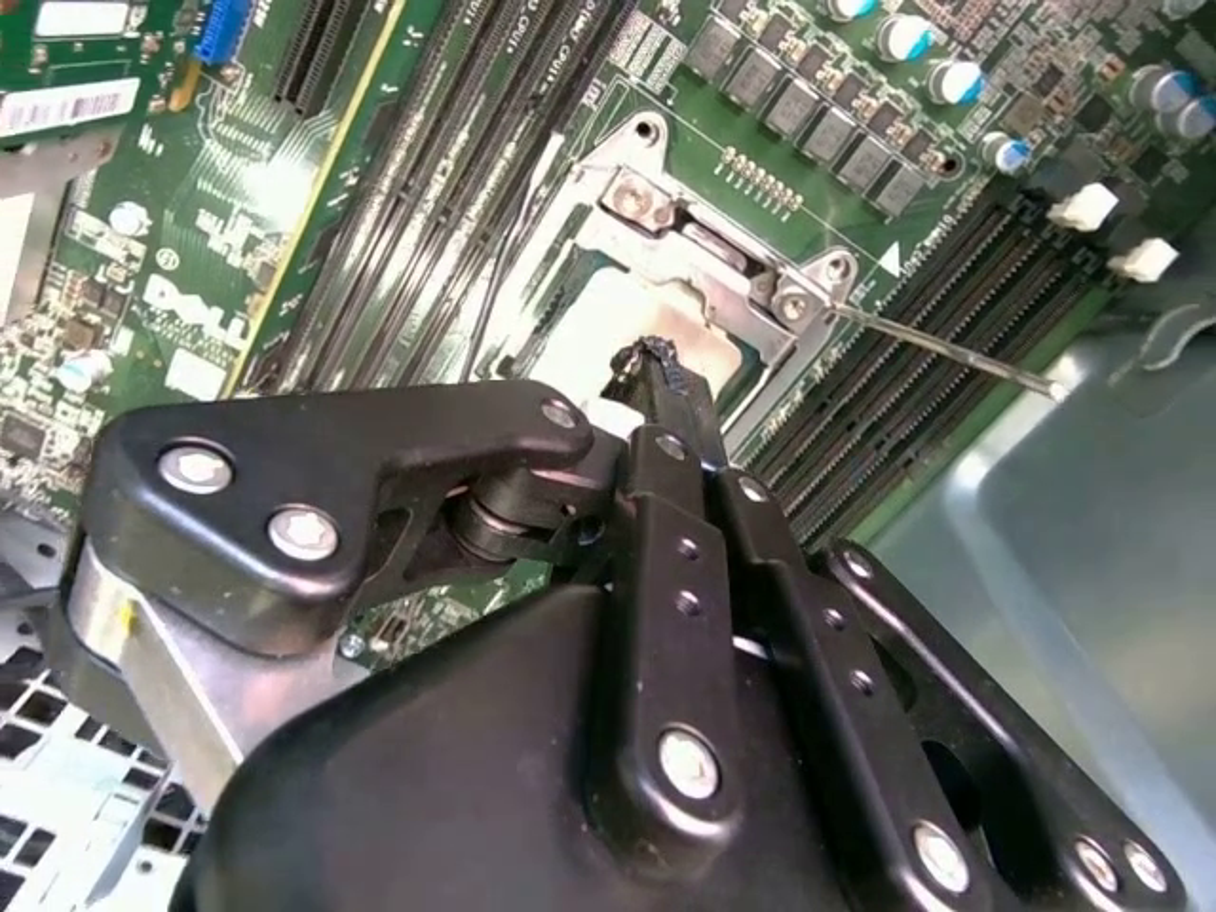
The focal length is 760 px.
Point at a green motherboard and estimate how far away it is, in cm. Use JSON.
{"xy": [348, 194], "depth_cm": 16.4}
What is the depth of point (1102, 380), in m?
0.185
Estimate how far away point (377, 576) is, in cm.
9.8
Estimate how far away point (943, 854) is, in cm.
6.7
